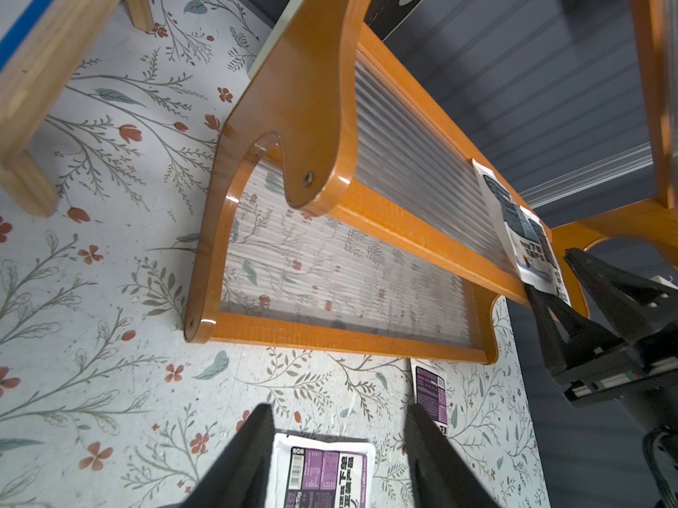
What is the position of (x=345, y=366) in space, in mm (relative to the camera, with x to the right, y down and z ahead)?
(7, 114, 313)

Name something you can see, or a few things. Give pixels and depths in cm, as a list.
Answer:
- purple-labelled white pouch (327, 474): 25.6 cm

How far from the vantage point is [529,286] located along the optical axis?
0.902ft

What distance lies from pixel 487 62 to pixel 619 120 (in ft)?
1.071

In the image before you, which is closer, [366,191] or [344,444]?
[366,191]

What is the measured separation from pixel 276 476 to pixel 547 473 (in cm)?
69.5

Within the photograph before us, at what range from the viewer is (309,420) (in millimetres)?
267

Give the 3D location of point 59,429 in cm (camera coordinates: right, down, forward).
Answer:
(-15.7, 9.2, 16.0)

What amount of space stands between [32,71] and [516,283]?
34.0 cm

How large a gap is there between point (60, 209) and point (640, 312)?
0.394 meters

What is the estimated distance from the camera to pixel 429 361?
409 mm

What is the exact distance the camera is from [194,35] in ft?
0.960

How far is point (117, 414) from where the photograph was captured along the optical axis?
0.178 metres

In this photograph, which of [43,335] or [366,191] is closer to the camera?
[366,191]

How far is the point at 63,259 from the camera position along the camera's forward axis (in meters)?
0.180

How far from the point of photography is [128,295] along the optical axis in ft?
0.649

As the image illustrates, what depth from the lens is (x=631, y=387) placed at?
0.195m

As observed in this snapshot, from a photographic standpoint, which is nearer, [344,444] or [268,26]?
[344,444]
